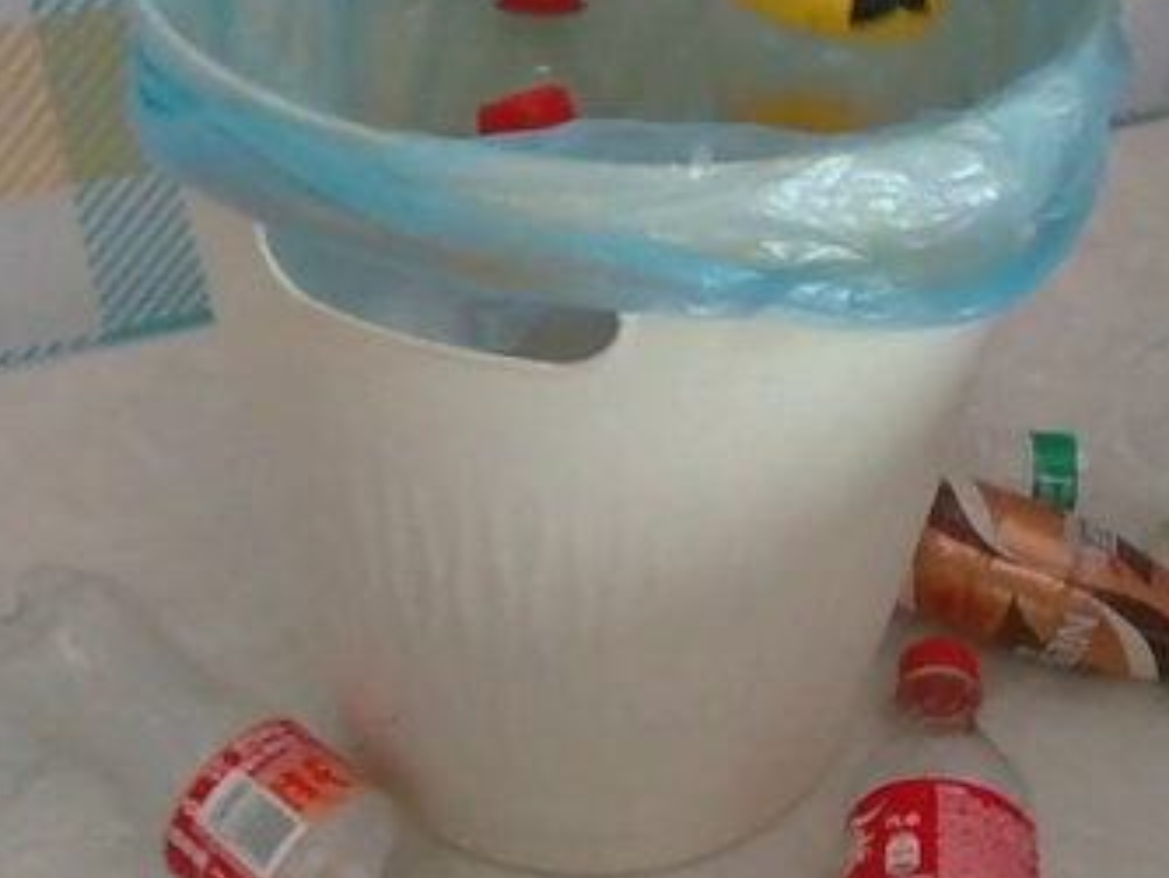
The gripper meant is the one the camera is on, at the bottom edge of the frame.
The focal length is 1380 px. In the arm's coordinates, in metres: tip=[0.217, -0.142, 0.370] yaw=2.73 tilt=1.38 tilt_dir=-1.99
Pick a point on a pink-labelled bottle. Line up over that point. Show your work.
Pink-labelled bottle: pixel (274, 827)
Spot straight below the gripper: below the picture
Gap right in the picture ~ -0.077 m
Gap up in the picture ~ 0.194 m
Picture right, in the arm's axes = (cos(yaw), sin(yaw)) = (cos(2.73), sin(2.73)) = (-0.916, 0.400)
Picture up, in the arm's axes = (-sin(yaw), cos(yaw)) = (-0.400, -0.916)
Move = gap right * picture right + gap up * picture up = -0.077 * (-0.916, 0.400) + 0.194 * (-0.400, -0.916) = (-0.007, -0.209) m
Target = tip + move = (0.217, -0.142) + (-0.007, -0.209) = (0.210, -0.351) m
Distance to move = sqrt((-0.007)**2 + (-0.209)**2) = 0.209 m
Lined up to begin with (within 0.02 m)? 0.209 >= 0.02, so no
